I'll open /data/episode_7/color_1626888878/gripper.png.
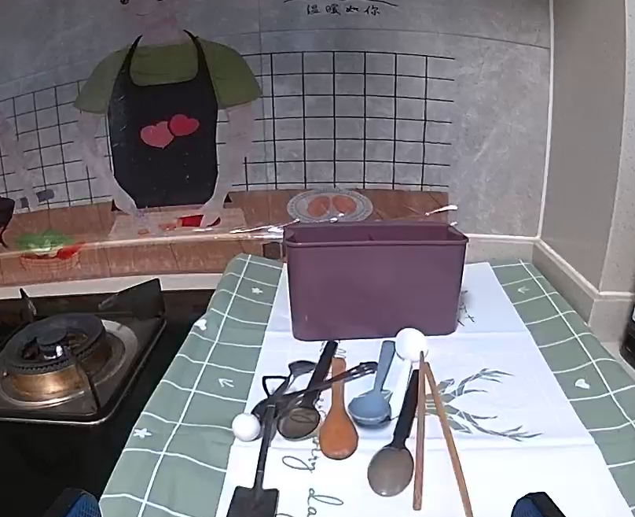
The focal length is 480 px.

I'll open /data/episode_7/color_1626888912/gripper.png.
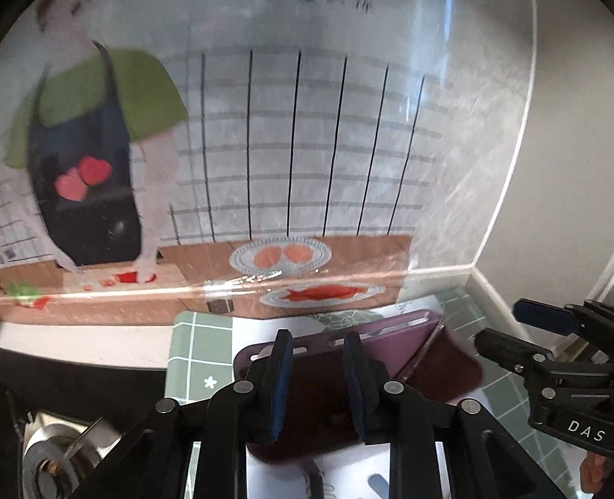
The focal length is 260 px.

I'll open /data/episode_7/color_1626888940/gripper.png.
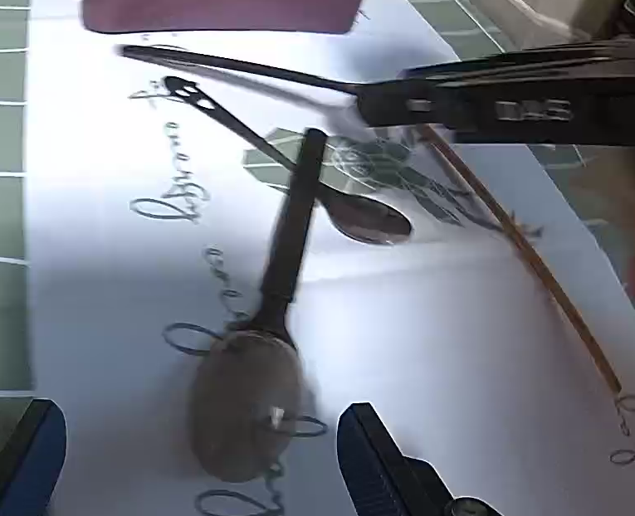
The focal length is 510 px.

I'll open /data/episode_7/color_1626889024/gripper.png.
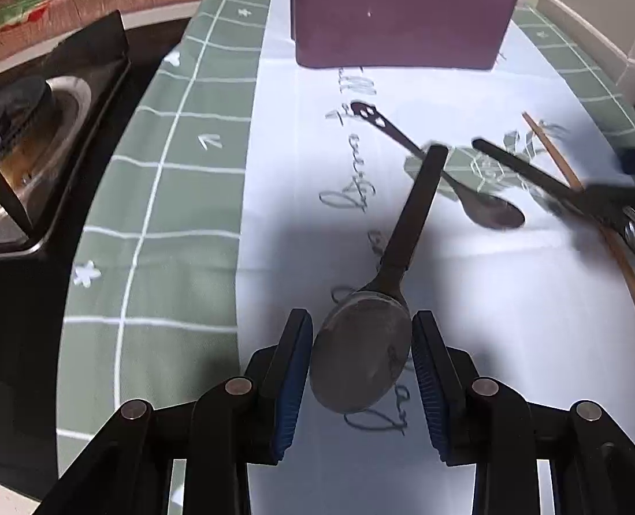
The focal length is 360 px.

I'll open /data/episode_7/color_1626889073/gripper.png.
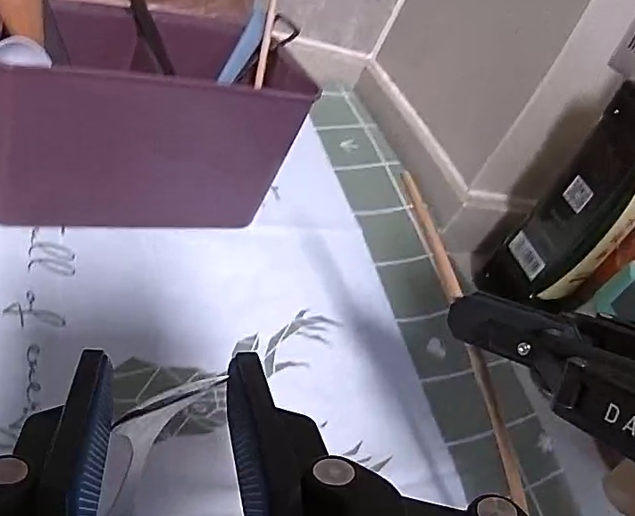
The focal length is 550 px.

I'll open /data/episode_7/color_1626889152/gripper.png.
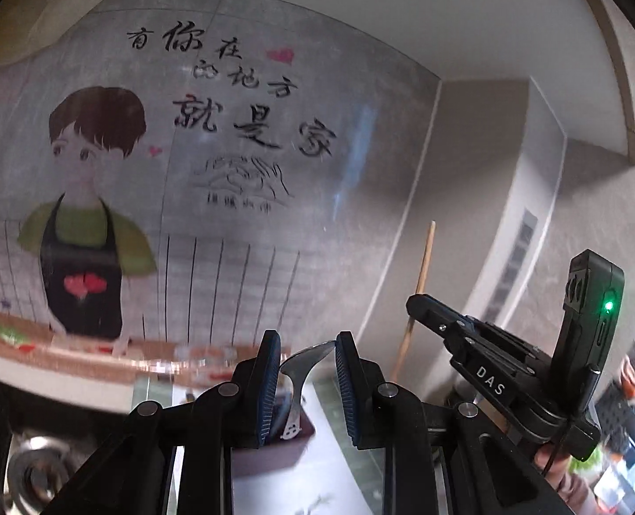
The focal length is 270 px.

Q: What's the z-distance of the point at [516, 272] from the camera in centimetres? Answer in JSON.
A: {"value_cm": 37.1}
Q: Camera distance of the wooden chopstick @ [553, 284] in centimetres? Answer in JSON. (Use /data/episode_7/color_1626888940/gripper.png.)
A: {"value_cm": 23.9}
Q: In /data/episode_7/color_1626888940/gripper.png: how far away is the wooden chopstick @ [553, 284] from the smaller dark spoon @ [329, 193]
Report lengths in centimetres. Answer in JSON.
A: {"value_cm": 12.3}
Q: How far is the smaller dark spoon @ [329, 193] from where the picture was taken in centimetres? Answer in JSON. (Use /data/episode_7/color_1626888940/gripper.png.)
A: {"value_cm": 22.1}
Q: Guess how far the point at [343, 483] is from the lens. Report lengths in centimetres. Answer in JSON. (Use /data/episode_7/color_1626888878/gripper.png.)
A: {"value_cm": 31.4}
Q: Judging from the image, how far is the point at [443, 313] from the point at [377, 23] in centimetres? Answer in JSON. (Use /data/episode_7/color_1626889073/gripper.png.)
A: {"value_cm": 30.0}
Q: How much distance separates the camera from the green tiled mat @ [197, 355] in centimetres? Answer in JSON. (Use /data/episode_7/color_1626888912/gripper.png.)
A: {"value_cm": 26.1}
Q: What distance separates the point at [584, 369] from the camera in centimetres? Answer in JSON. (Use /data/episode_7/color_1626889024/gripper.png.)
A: {"value_cm": 13.2}
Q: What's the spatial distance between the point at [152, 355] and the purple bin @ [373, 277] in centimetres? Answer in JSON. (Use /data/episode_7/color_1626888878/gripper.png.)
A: {"value_cm": 24.3}
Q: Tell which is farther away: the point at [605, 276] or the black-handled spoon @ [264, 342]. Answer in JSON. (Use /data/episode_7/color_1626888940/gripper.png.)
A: {"value": "point at [605, 276]"}
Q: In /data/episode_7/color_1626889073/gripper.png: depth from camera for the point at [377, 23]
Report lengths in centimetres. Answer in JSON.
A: {"value_cm": 52.0}
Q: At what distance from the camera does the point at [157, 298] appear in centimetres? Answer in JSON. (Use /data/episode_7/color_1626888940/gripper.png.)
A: {"value_cm": 15.6}
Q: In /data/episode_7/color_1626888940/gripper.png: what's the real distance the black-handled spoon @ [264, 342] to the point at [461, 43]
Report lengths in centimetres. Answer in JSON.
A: {"value_cm": 32.7}
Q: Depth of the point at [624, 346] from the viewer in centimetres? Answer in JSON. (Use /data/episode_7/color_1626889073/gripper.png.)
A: {"value_cm": 21.7}
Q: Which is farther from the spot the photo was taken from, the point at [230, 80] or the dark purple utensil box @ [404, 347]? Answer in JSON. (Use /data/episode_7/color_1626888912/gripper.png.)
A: {"value": "dark purple utensil box @ [404, 347]"}
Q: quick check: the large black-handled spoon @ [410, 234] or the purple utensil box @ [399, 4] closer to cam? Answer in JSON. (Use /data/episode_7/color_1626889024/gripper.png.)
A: {"value": "large black-handled spoon"}
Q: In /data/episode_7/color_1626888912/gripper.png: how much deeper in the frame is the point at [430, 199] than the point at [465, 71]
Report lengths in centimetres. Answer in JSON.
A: {"value_cm": 9.4}
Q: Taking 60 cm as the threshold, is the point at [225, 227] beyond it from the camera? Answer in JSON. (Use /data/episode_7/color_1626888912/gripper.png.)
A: {"value": false}
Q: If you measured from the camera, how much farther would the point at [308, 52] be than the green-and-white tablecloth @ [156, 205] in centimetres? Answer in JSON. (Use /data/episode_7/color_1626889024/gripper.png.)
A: {"value_cm": 6.5}
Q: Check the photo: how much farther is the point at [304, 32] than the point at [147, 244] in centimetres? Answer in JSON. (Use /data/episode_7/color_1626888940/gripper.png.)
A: {"value_cm": 13.7}
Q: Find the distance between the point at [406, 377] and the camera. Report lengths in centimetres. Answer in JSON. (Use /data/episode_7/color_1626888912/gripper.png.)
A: {"value_cm": 22.2}
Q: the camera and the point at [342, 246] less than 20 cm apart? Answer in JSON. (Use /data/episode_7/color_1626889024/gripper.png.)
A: {"value": true}
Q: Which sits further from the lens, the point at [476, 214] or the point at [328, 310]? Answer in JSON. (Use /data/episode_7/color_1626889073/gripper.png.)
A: {"value": "point at [476, 214]"}
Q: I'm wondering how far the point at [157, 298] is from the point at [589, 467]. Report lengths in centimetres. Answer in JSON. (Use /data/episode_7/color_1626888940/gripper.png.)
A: {"value_cm": 18.6}
